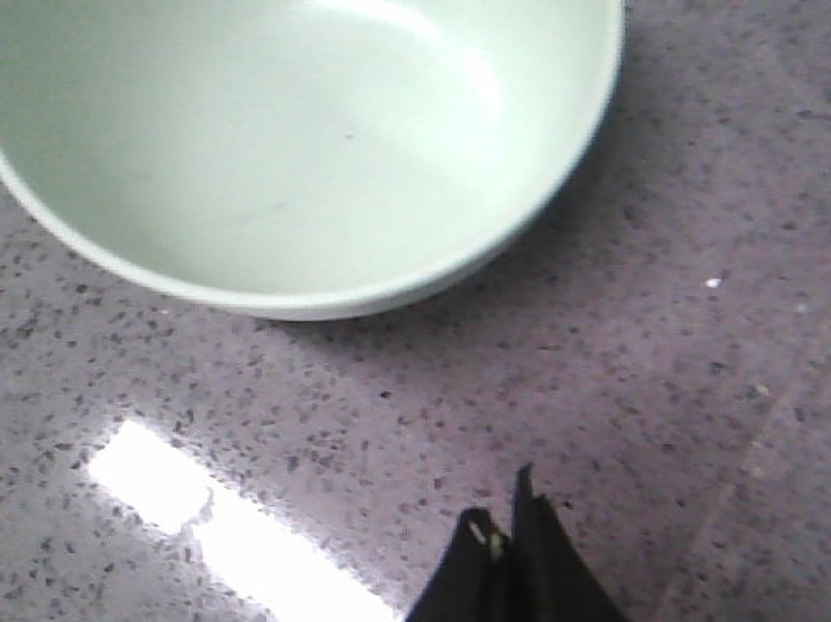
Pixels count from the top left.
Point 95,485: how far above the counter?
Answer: 0.0 inches
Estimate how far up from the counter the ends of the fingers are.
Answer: 2.6 inches
